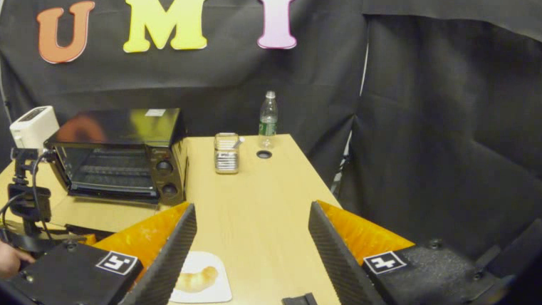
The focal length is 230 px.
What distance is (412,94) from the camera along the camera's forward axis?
29.82 inches

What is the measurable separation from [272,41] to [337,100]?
1.476 feet

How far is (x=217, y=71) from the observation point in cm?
85.4

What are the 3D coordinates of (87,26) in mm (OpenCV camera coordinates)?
(-754, -553, 566)

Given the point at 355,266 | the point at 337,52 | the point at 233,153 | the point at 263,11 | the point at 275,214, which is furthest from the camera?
the point at 337,52

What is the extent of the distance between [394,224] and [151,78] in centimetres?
129.1

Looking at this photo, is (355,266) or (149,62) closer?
(355,266)

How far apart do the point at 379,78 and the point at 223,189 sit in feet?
2.781

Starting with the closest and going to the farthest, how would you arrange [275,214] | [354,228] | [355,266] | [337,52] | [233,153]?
[355,266], [354,228], [275,214], [233,153], [337,52]

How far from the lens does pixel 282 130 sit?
1.070 metres

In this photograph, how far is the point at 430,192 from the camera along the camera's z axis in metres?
0.718

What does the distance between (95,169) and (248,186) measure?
0.445 metres

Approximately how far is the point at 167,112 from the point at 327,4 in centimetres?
88.4

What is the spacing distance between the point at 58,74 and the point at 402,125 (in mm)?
1485

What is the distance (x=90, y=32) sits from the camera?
585 millimetres

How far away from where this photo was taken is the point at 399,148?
86.7 centimetres

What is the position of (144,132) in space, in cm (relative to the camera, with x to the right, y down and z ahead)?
(-28.3, -4.1, 45.6)

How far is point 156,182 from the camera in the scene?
0.471m

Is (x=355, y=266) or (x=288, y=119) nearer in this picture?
(x=355, y=266)

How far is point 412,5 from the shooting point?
0.586 metres

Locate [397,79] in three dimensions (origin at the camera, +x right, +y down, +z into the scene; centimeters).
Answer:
(54.4, -32.2, 81.6)

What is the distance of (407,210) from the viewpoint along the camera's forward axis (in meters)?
0.832

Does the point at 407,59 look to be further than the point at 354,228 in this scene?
Yes
